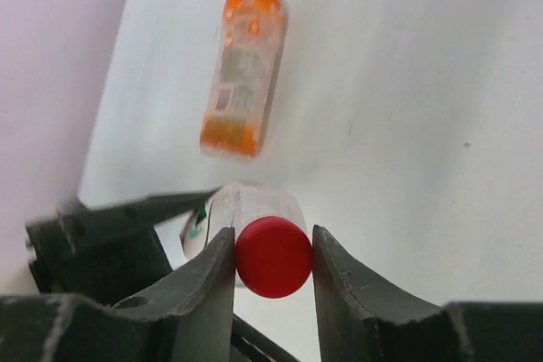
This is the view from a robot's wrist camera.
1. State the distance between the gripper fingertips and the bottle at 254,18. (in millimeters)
290 millimetres
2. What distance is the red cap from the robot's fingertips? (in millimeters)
11 millimetres
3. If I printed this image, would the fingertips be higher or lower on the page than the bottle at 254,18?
lower
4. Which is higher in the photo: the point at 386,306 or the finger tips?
the finger tips
